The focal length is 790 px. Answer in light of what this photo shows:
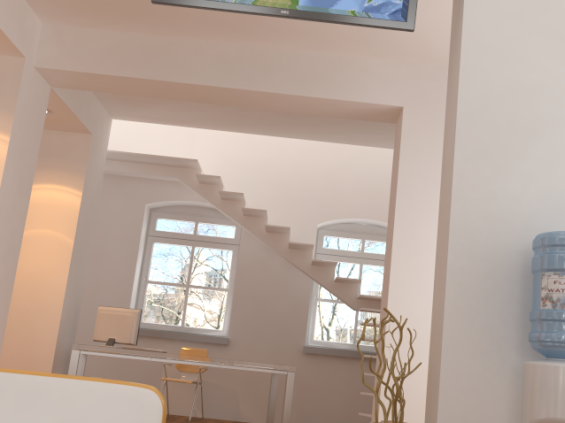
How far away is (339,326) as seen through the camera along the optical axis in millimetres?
12261

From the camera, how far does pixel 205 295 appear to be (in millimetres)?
12375

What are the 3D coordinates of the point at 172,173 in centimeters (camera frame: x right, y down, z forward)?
(-138, -49, 990)

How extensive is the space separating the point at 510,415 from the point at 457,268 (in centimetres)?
74

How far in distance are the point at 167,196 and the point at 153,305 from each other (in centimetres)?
251

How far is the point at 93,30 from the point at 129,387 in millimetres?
4684

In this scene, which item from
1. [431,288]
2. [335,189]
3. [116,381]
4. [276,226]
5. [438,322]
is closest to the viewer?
[116,381]

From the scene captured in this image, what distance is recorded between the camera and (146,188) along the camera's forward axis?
10553mm

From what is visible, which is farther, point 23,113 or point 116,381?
point 23,113

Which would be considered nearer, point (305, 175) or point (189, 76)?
point (189, 76)

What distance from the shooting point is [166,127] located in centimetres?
1070

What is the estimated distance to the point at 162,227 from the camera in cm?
1258

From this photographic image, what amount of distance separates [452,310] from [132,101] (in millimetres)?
5684

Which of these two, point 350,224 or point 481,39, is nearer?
point 481,39

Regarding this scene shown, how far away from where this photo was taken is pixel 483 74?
13.4 feet

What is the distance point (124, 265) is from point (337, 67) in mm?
4862

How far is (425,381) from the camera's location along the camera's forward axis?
244 inches

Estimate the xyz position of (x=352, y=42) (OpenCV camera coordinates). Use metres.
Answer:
(0.57, -1.39, 6.39)

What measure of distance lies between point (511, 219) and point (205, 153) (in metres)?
7.09

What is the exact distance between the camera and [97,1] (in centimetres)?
621

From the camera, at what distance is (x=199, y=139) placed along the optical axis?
35.0 feet

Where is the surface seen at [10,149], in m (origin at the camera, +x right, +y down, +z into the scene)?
(-2.19, -0.50, 6.42)

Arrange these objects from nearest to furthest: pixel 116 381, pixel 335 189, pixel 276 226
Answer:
pixel 116 381 < pixel 276 226 < pixel 335 189
